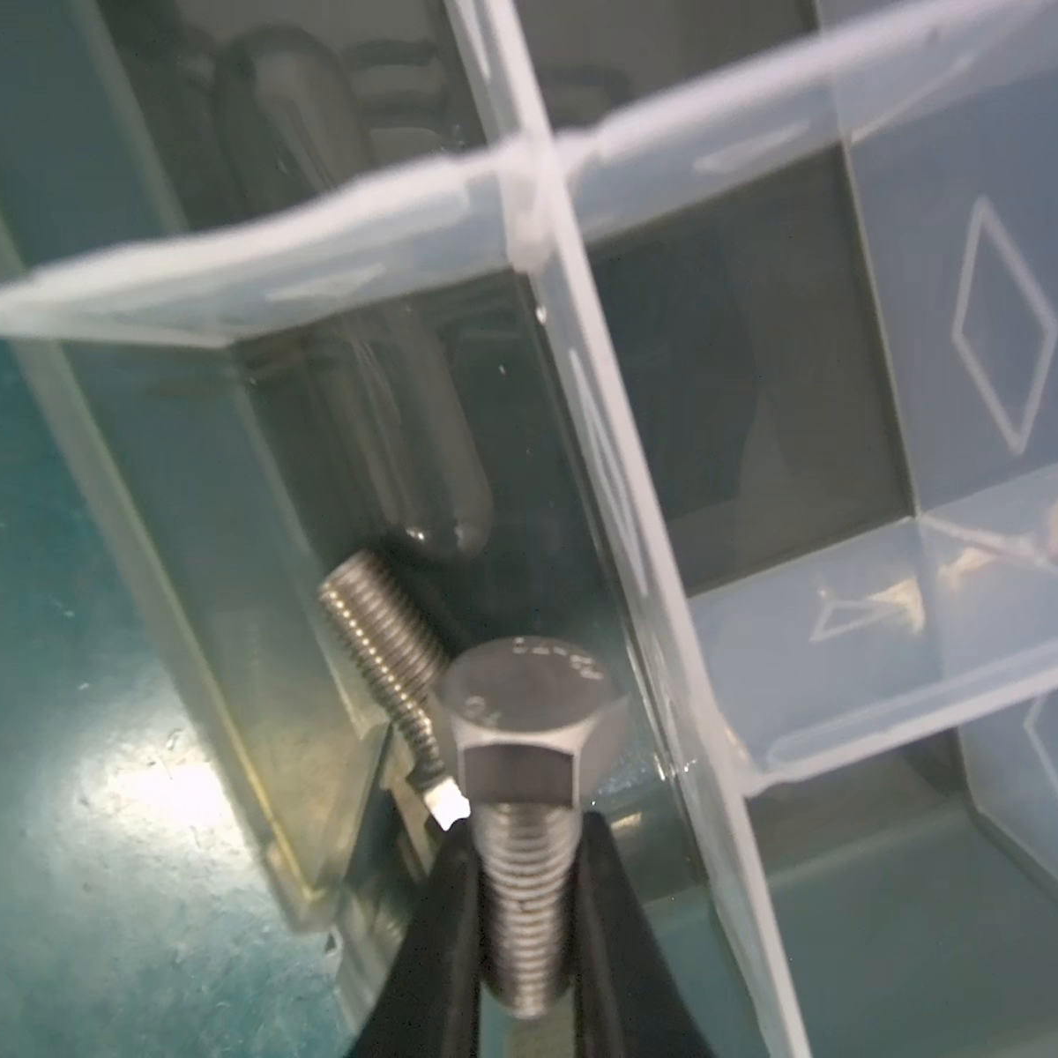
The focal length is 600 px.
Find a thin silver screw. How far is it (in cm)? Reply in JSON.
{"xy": [389, 637], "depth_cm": 11.1}
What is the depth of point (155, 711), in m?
0.13
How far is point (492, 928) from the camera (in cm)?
7.8
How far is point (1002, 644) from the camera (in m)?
0.08
